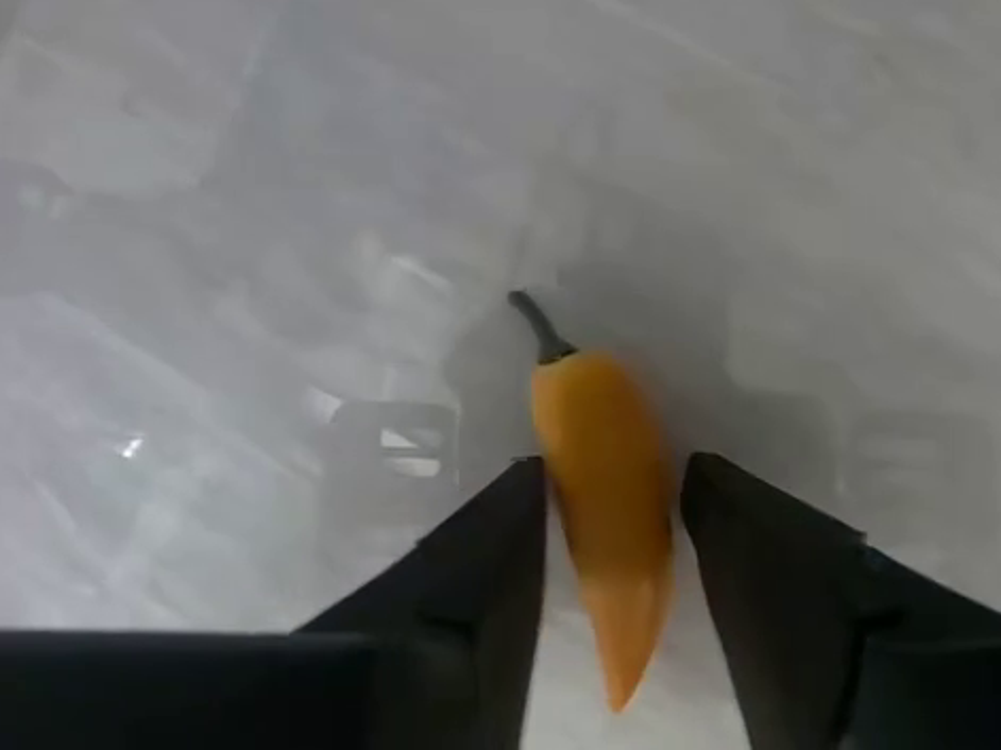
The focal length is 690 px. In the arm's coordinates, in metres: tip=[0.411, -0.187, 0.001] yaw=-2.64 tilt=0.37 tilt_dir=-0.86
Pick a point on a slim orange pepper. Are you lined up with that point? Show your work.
Slim orange pepper: pixel (604, 485)
Going straight down, the gripper lands at: (630, 494)
Error right in the picture ≈ -0.004 m
Error up in the picture ≈ 0.003 m
Picture right, in the arm's axes = (cos(yaw), sin(yaw)) = (cos(-2.64), sin(-2.64)) = (-0.877, -0.481)
Picture up, in the arm's axes = (-sin(yaw), cos(yaw)) = (0.481, -0.877)
Move = error right · picture right + error up · picture up = -0.004 · (-0.877, -0.481) + 0.003 · (0.481, -0.877) = (0.005, -0.001) m
Goal = tip + move = (0.411, -0.187) + (0.005, -0.001) = (0.416, -0.188) m
Distance to move = √(0.005² + (-0.001)²) = 0.005 m
Lined up (within 0.02 m)? 0.005 < 0.02, so yes
